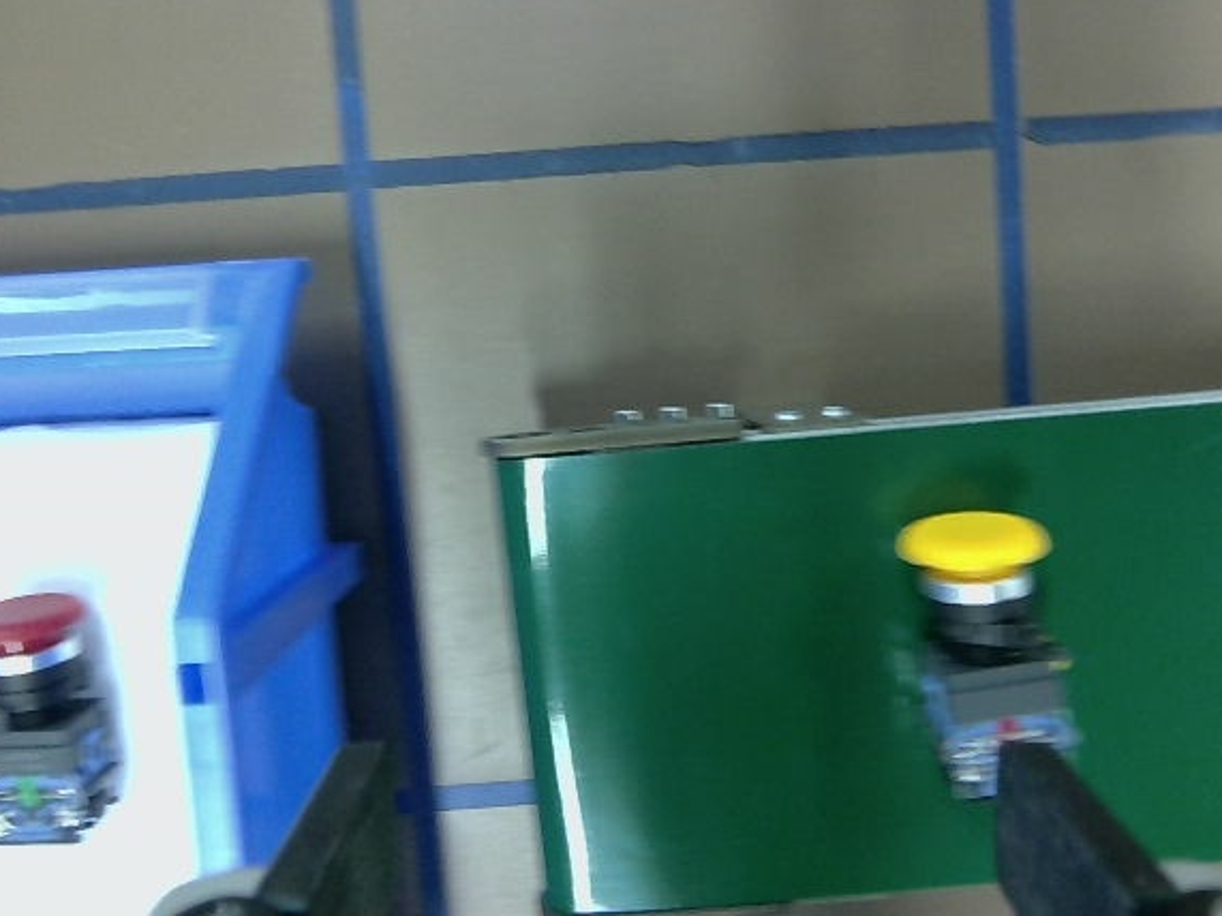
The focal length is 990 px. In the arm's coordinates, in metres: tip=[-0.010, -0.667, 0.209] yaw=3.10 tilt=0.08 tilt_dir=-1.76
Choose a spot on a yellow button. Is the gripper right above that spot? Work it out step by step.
Yellow button: at (974, 542)
Going straight down, the gripper lands at: (665, 575)
Error right in the image ≈ 0.092 m
Error up in the image ≈ 0.011 m
Image right, in the arm's axes = (cos(yaw), sin(yaw)) = (cos(3.10), sin(3.10)) = (-0.999, 0.042)
Image up, in the arm's axes = (-sin(yaw), cos(yaw)) = (-0.042, -0.999)
Move = error right · image right + error up · image up = 0.092 · (-0.999, 0.042) + 0.011 · (-0.042, -0.999) = (-0.092, -0.007) m
New position = tip + move = (-0.010, -0.667) + (-0.092, -0.007) = (-0.102, -0.674) m
Distance to move = √((-0.092)² + (-0.007)²) = 0.092 m
Lined up (within 0.02 m)? 0.092 ≥ 0.02, so no
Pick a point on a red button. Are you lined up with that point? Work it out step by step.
Red button: at (18, 626)
Going straight down, the gripper lands at: (665, 575)
Error right in the image ≈ -0.209 m
Error up in the image ≈ -0.015 m
Image right, in the arm's axes = (cos(yaw), sin(yaw)) = (cos(3.10), sin(3.10)) = (-0.999, 0.042)
Image up, in the arm's axes = (-sin(yaw), cos(yaw)) = (-0.042, -0.999)
Move = error right · image right + error up · image up = -0.209 · (-0.999, 0.042) + (-0.015) · (-0.042, -0.999) = (0.209, 0.006) m
New position = tip + move = (-0.010, -0.667) + (0.209, 0.006) = (0.199, -0.661) m
Distance to move = √(0.209² + 0.006²) = 0.209 m
Lined up (within 0.02 m)? 0.209 ≥ 0.02, so no
